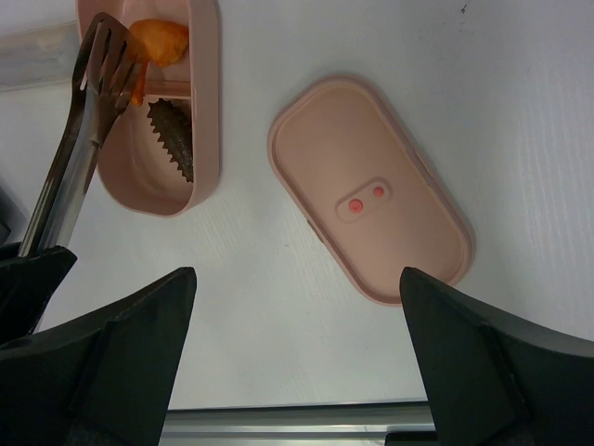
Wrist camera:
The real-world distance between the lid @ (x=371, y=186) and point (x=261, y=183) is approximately 0.095m.
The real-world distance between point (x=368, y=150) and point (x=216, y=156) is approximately 0.128m.
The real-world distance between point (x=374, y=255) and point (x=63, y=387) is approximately 0.252m.
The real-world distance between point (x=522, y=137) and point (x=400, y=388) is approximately 0.235m.
